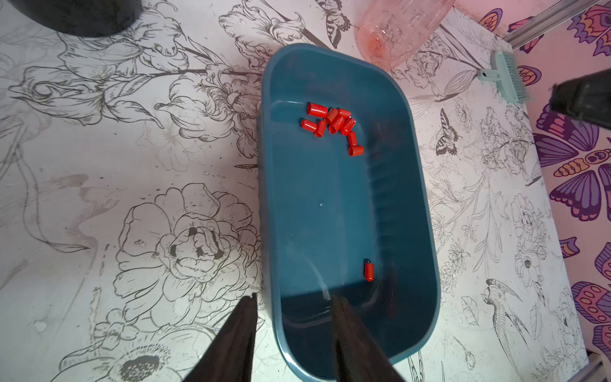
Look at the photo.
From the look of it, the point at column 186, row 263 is 17.3 cm from the camera.
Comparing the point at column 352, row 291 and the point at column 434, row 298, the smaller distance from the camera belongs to the point at column 434, row 298.
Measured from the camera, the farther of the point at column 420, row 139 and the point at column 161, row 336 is the point at column 420, row 139.
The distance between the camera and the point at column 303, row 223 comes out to 21.9 cm.
